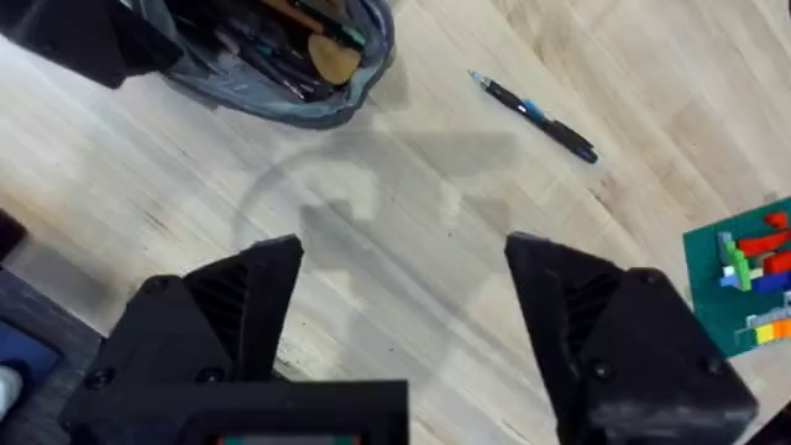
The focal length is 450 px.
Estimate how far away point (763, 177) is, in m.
0.460
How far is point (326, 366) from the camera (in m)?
0.440
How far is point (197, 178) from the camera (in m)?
0.387
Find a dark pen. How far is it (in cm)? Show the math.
Location: (534, 114)
Endpoints: (474, 72), (598, 159)
Size in the image = √((598 - 474)² + (159 - 72)²) = 151 px
Real size ≈ 14.2 cm
Distance = focal length × real size / size in the image = 450 × 14.2 / 151 = 42.3 cm
